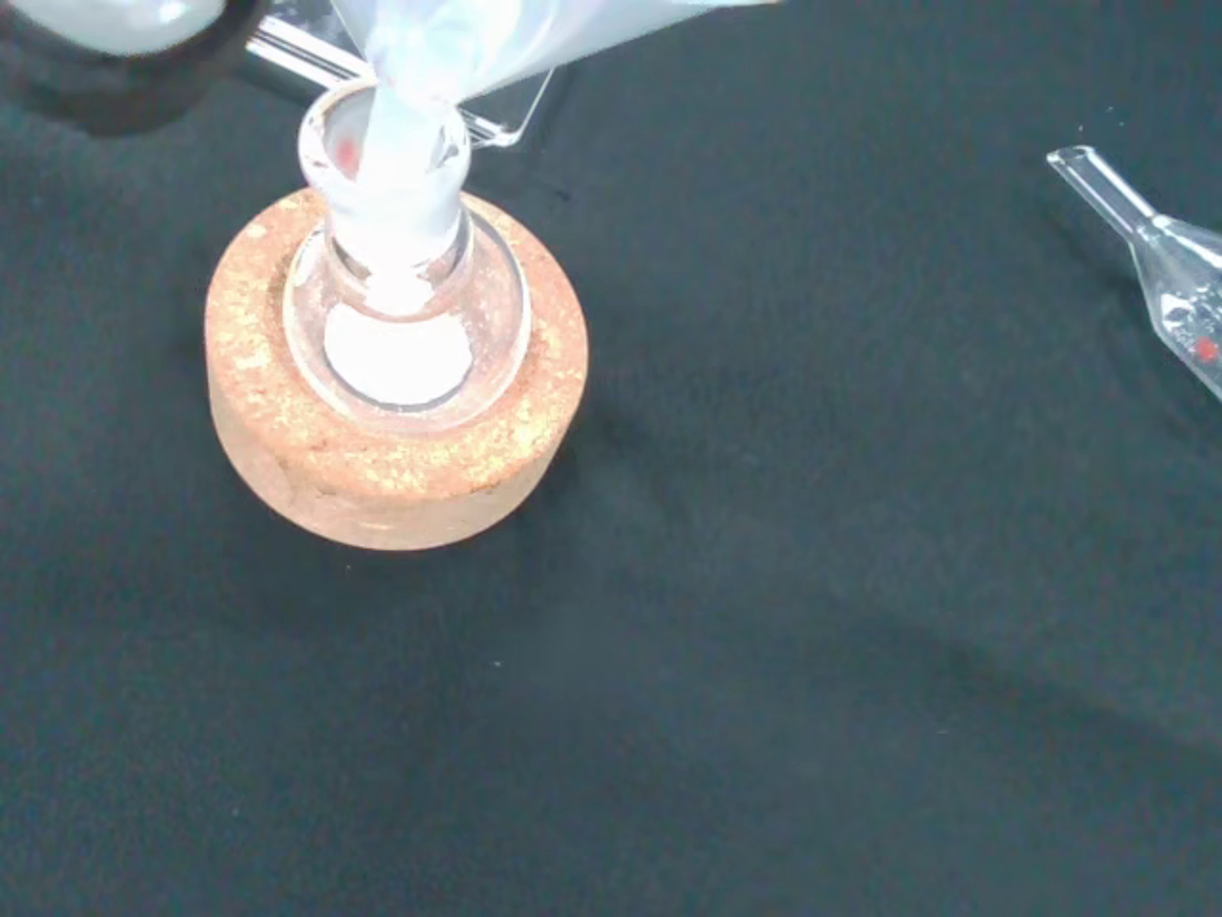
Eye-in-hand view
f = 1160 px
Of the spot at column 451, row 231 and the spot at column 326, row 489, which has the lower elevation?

The spot at column 326, row 489

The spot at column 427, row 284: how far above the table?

0.053 m

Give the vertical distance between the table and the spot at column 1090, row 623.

0.000 m

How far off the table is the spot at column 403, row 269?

0.057 m

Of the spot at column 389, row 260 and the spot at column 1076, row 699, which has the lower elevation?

The spot at column 1076, row 699

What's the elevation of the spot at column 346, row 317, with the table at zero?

0.035 m

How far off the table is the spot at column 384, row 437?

0.027 m

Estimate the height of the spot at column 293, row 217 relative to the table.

0.029 m

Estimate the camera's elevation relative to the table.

0.240 m

